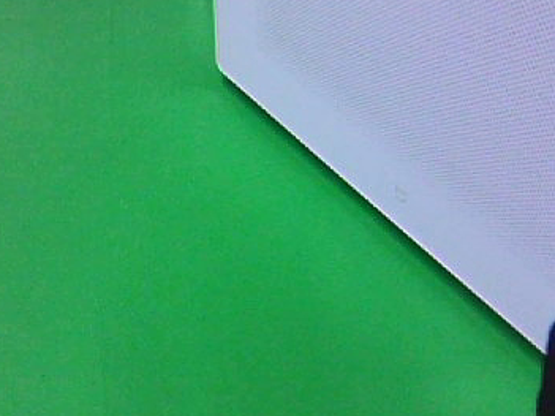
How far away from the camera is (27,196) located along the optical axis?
491 mm

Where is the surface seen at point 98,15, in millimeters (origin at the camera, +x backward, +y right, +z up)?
(-616, -144, 155)

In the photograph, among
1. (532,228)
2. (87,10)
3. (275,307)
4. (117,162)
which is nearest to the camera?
(532,228)

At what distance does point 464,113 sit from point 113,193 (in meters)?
0.23

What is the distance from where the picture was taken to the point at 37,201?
0.49m

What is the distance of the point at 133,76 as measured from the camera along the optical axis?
56.7 centimetres

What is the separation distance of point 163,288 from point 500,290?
0.18m

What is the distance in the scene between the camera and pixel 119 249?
18.27 inches

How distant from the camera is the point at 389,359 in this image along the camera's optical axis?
1.365 feet

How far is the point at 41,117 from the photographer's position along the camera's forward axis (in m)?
0.54

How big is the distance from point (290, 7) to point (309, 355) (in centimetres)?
19.7

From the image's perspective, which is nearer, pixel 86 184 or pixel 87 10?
pixel 86 184

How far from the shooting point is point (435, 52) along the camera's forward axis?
1.214 feet

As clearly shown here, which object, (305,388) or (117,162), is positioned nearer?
(305,388)

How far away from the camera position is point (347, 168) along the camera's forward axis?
0.48m

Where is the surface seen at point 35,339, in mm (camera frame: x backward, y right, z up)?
(-424, -132, -72)

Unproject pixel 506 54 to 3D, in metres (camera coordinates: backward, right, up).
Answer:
(-0.336, 0.097, 0.065)

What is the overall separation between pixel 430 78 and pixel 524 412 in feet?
0.56

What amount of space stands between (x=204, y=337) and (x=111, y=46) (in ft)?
0.89

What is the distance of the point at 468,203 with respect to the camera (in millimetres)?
406

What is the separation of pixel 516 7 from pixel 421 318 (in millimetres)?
181

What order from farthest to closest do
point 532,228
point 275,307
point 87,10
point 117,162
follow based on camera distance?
point 87,10 > point 117,162 > point 275,307 > point 532,228

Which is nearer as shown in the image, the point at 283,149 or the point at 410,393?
the point at 410,393
